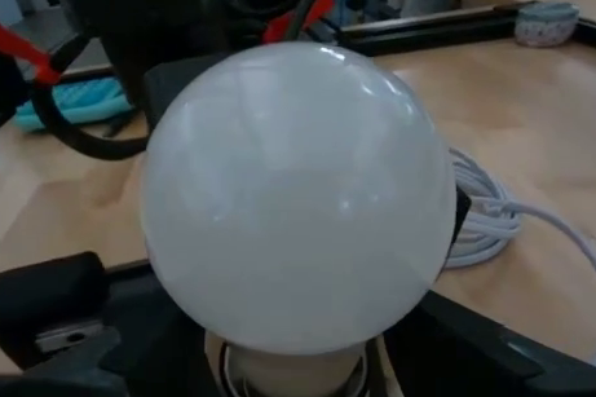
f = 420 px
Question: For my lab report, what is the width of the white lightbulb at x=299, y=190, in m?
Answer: Looks like 0.053 metres.

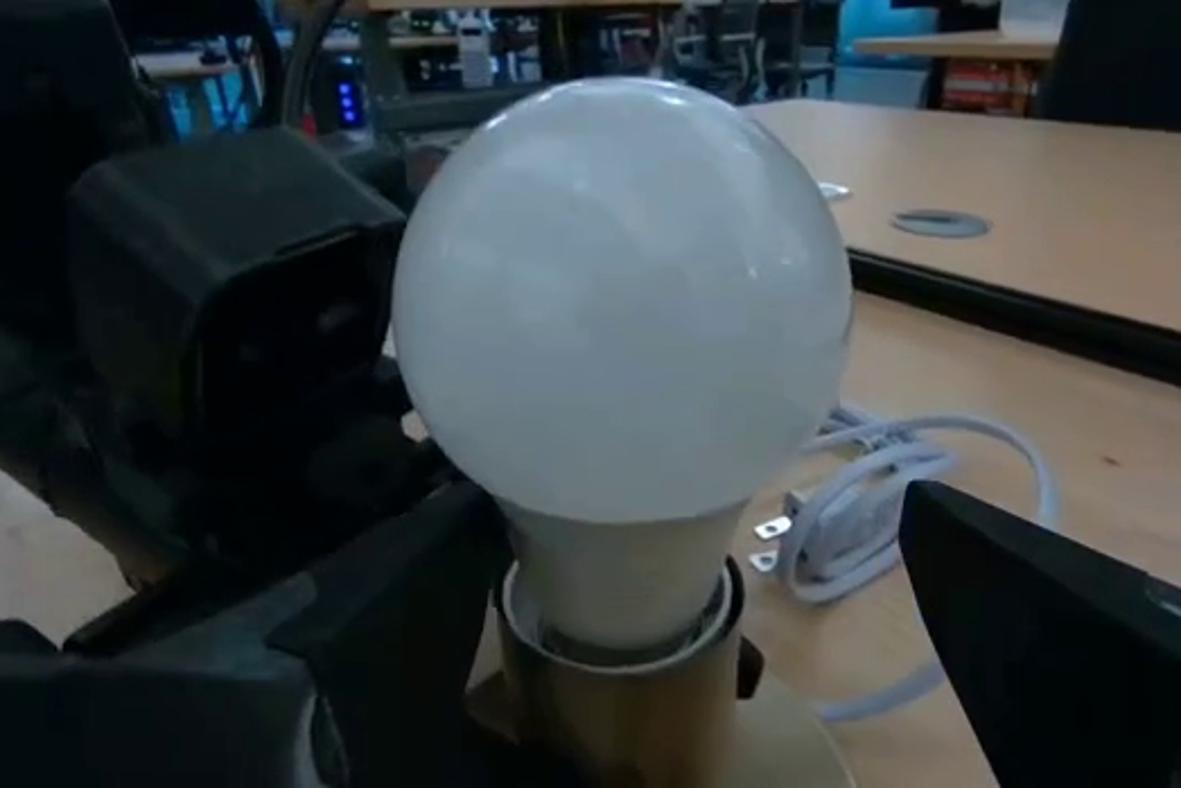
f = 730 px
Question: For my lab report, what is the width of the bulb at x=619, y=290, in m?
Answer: Looks like 0.051 metres.

